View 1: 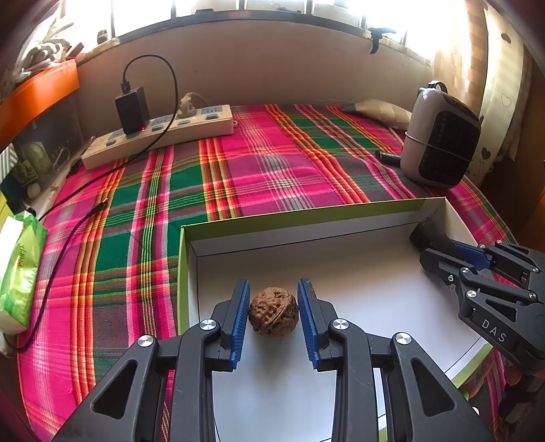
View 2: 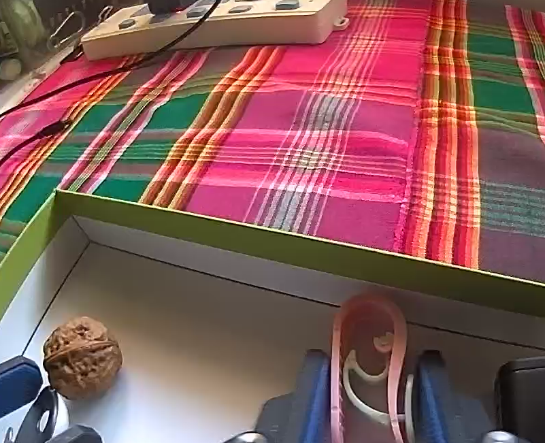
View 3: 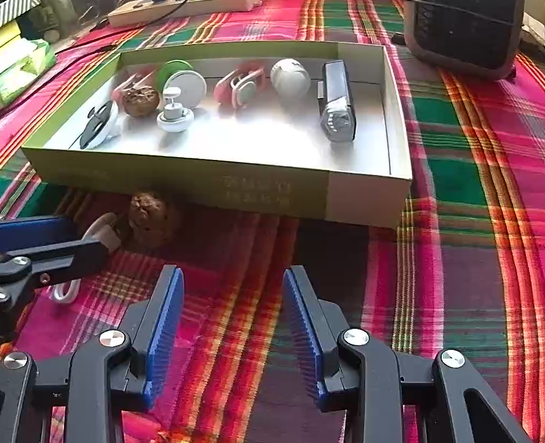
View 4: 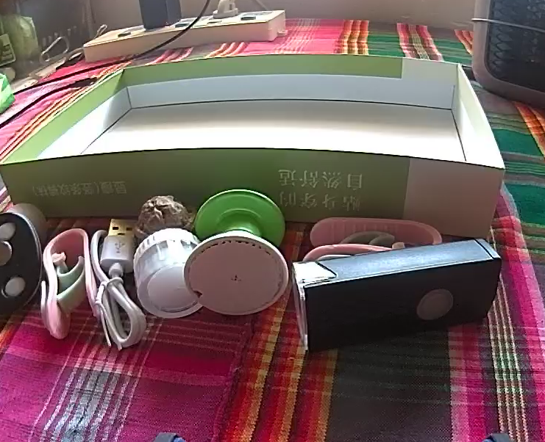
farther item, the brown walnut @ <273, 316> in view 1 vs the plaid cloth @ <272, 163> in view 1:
plaid cloth
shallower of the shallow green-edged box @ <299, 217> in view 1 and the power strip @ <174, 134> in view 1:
shallow green-edged box
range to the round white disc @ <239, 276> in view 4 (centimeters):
14.8
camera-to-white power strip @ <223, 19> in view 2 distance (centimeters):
30.1
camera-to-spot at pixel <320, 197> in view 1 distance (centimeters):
19.7
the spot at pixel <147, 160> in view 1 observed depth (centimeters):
23.7
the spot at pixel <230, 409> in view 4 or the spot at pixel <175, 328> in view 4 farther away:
spot at pixel <175, 328> in view 4
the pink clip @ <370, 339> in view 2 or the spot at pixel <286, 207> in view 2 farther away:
spot at pixel <286, 207> in view 2
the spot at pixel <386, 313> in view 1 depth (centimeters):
12.5
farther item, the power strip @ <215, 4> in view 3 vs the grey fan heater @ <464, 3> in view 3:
power strip
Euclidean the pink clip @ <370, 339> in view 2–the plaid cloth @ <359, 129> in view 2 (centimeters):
12.4
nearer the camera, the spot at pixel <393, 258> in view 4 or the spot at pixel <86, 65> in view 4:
spot at pixel <393, 258> in view 4
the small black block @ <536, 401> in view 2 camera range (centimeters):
8.1
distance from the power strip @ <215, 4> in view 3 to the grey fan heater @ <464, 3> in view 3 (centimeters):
34.5
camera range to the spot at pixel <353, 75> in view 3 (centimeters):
24.2
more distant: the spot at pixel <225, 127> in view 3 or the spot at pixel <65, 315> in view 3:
spot at pixel <225, 127> in view 3
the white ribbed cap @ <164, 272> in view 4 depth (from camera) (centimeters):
14.6
